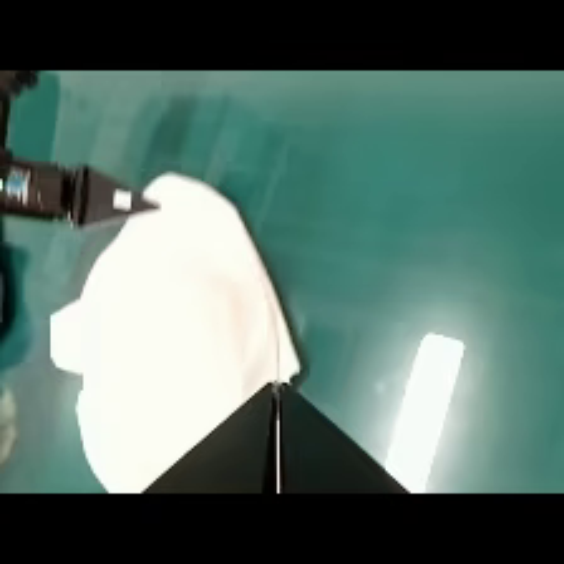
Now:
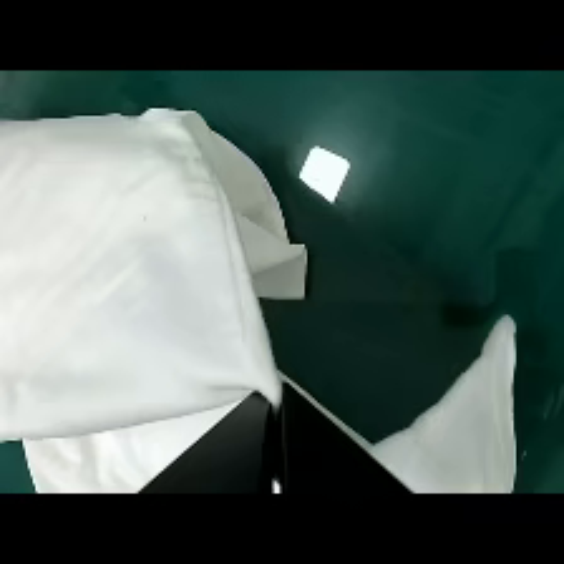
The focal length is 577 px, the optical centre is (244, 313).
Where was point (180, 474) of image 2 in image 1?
on the gripper
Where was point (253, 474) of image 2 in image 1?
on the gripper
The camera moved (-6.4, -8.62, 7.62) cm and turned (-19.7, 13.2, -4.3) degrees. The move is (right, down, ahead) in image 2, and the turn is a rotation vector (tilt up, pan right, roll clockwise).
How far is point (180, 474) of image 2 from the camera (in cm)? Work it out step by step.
Match in image 1: it moves with the camera, so can't triangulate
Depth ≈ 10.8 cm
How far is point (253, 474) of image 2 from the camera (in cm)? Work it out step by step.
Match in image 1: it moves with the camera, so can't triangulate
Depth ≈ 10.9 cm
